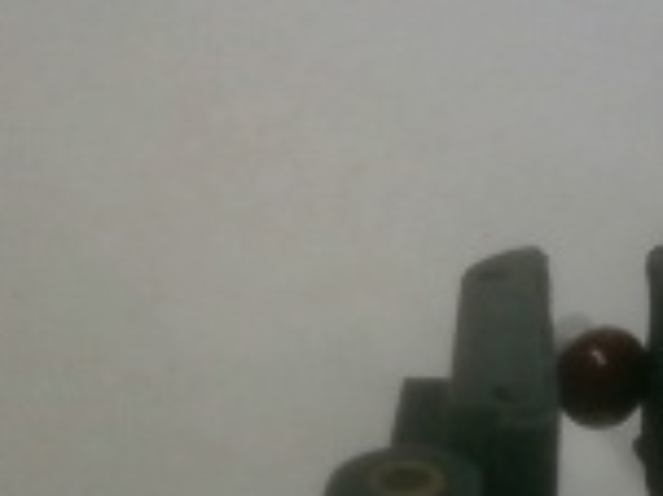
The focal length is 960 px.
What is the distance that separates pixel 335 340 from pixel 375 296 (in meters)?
0.01

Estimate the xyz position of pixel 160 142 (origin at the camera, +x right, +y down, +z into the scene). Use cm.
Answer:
(-3.1, -2.0, 19.0)

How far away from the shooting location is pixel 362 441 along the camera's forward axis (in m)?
0.16

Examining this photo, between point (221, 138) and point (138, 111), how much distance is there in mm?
18

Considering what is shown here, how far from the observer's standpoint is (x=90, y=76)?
0.20 metres

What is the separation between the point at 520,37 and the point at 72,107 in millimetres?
87

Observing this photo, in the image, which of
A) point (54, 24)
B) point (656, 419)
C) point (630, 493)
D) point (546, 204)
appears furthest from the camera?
point (54, 24)

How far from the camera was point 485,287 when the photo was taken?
0.300 feet

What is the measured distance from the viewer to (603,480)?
0.15 meters

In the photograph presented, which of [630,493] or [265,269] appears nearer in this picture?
[630,493]

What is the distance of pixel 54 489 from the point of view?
0.553 feet

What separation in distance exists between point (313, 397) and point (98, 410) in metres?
0.04

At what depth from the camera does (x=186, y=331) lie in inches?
6.86

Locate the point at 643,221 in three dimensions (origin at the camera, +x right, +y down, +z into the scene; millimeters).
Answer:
(55, -5, 163)

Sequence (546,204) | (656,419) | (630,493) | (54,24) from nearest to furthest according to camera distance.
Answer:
(656,419) → (630,493) → (546,204) → (54,24)

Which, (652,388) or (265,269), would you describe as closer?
(652,388)

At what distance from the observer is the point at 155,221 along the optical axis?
18.4cm

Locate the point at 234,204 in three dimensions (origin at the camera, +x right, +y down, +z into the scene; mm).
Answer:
(-17, -8, 181)

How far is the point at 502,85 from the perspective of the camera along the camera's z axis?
0.586 feet

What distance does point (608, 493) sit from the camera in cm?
14.7

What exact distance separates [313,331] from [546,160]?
52 mm

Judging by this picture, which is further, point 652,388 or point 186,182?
point 186,182

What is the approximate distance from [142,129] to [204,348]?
4.6 centimetres
